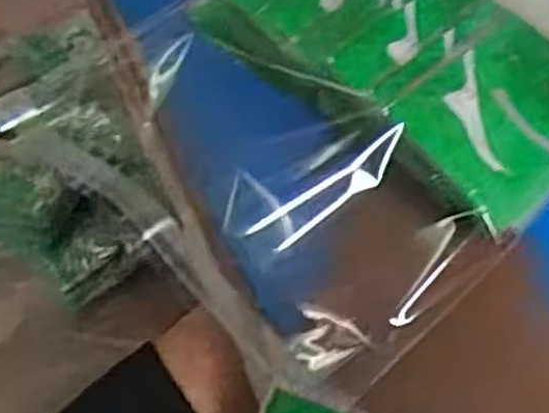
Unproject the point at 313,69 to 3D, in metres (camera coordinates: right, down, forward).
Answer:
(0.025, -0.089, 0.504)

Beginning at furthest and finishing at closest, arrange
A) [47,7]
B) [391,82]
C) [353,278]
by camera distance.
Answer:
[47,7], [391,82], [353,278]

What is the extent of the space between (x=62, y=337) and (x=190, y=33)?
0.860 m

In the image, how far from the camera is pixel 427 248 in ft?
1.463

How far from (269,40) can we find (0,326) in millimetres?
918

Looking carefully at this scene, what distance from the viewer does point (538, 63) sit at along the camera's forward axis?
20.04 inches

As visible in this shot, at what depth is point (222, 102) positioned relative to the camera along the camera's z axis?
48.9 centimetres

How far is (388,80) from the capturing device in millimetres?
499

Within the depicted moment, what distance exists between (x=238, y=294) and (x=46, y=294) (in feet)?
2.932

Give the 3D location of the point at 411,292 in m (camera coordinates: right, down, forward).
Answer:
(0.078, 0.048, 0.442)

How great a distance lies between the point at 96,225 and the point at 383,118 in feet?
2.865

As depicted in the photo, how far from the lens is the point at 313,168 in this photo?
47.2 cm

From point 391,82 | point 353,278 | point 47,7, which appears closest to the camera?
point 353,278

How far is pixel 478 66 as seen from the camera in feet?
1.627

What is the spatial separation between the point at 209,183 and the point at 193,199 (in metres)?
0.014

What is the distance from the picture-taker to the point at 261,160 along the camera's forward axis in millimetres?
476

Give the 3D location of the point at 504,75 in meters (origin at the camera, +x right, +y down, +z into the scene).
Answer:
(0.151, -0.086, 0.498)

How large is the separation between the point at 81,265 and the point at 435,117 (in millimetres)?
912

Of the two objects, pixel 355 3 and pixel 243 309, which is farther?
pixel 355 3

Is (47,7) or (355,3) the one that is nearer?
(355,3)

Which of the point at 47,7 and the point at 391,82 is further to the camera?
the point at 47,7

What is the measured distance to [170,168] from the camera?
1.583 ft

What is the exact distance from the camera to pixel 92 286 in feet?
4.217
